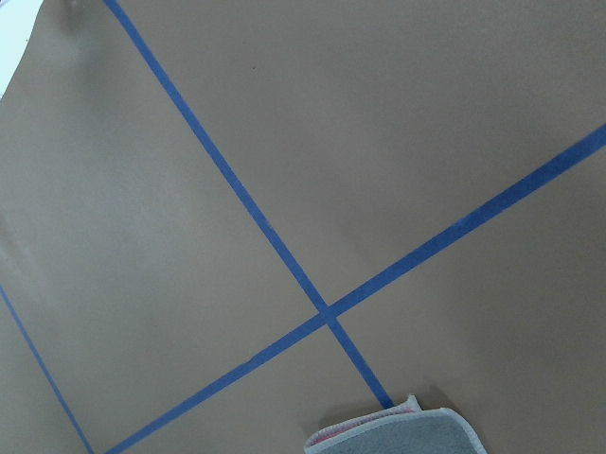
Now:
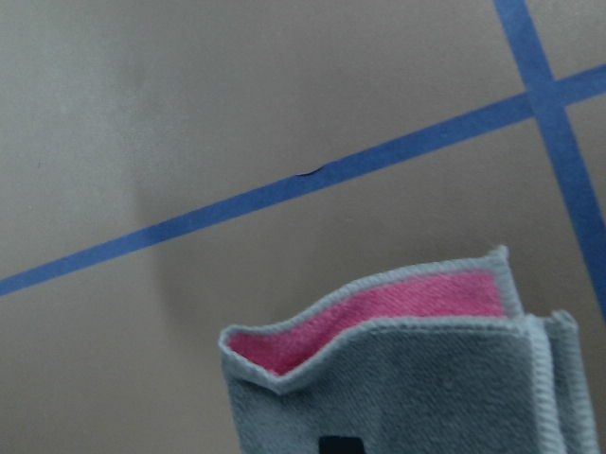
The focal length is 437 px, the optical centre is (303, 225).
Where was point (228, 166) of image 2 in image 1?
[208, 365]
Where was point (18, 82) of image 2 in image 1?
[91, 334]
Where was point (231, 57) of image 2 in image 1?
[188, 311]
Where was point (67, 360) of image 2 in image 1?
out of view
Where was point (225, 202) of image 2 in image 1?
[214, 382]
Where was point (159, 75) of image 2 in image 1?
[159, 323]
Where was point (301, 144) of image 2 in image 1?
[235, 349]
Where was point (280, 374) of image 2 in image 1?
out of view
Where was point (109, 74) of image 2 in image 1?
[135, 325]
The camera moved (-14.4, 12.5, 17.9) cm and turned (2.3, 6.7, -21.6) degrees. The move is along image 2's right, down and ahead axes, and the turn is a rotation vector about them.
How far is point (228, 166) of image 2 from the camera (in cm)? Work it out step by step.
In image 1: (208, 365)
Lens distortion: small
With the camera's turn undone = (208, 365) rotated by (-2.3, -6.7, 21.6) degrees = (101, 333)
Disparity in y = 333 − 166 = 167 px
Pixels from centre = 333 − 225 = 108 px
Depth = (focal length × move down − pixels from centre × move ahead) / disparity = (437 × 12.5 − 108 × 17.9) / 167 = (5462.5 − 1933.2) / 167 = 3529.3 / 167 = 21.1 cm
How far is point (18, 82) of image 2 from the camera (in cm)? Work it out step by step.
In image 1: (91, 334)
Lens distortion: small
With the camera's turn undone = (91, 334) rotated by (-2.3, -6.7, 21.6) degrees = (-9, 258)
Disparity in y = 258 − 82 = 176 px
Pixels from centre = 258 − 225 = 33 px
Depth = (focal length × move down − pixels from centre × move ahead) / disparity = (437 × 12.5 − 33 × 17.9) / 176 = (5462.5 − 590.7) / 176 = 4871.8 / 176 = 27.7 cm
